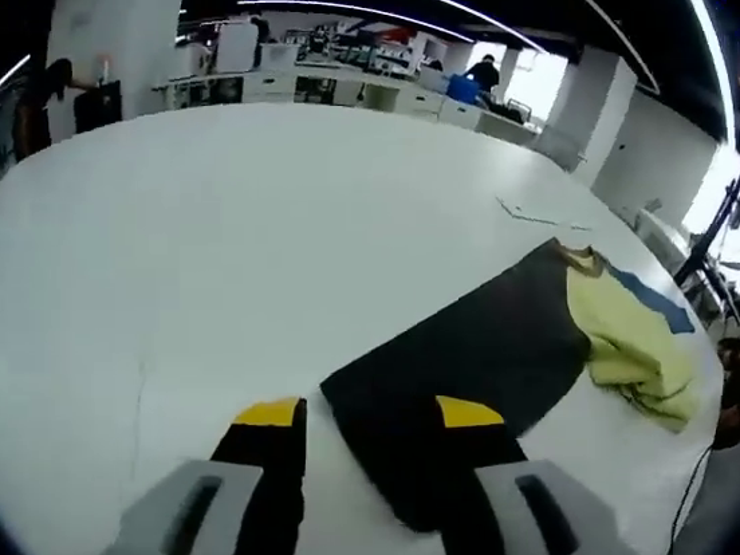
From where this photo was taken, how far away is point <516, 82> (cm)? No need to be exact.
434 cm

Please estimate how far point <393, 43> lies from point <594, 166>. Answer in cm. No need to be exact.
476 cm

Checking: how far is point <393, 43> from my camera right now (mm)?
4615 mm

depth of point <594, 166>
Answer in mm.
3083 mm

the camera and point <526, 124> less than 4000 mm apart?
yes

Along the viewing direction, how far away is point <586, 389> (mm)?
191 mm

